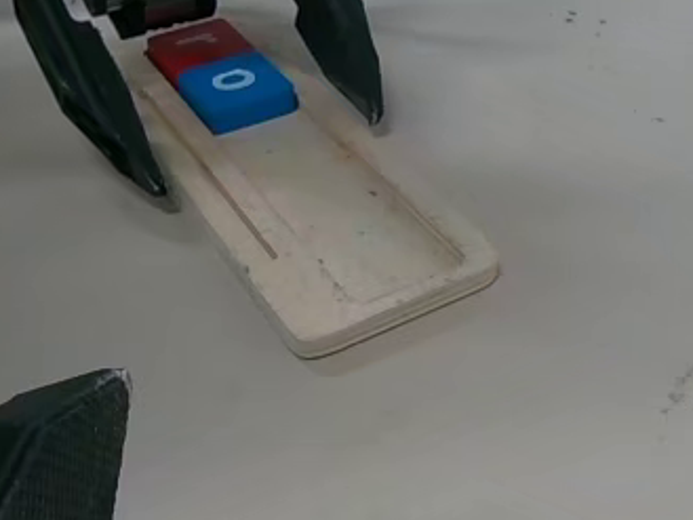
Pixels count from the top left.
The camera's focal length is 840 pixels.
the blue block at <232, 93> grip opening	3.1 centimetres.
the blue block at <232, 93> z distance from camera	25.8 centimetres.
